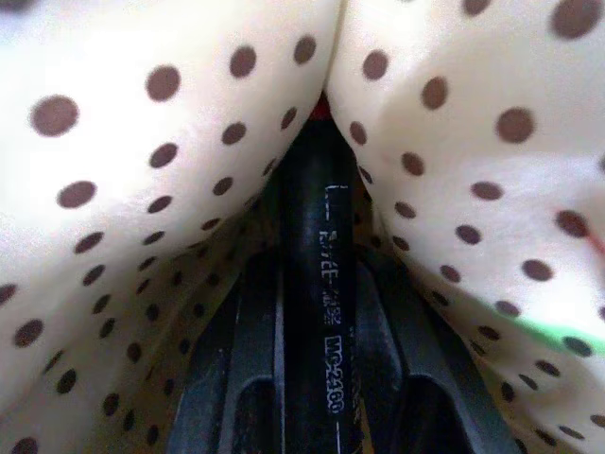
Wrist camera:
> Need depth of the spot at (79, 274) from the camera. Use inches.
It's roughly 2.4 in from the lens.
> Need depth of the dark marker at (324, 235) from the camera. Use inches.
It's roughly 3.2 in from the lens.
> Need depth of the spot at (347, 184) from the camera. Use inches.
It's roughly 3.3 in from the lens.
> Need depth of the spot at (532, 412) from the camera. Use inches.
It's roughly 3.2 in from the lens.
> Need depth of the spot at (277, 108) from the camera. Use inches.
It's roughly 2.5 in from the lens.
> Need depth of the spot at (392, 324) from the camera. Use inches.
It's roughly 2.6 in from the lens.
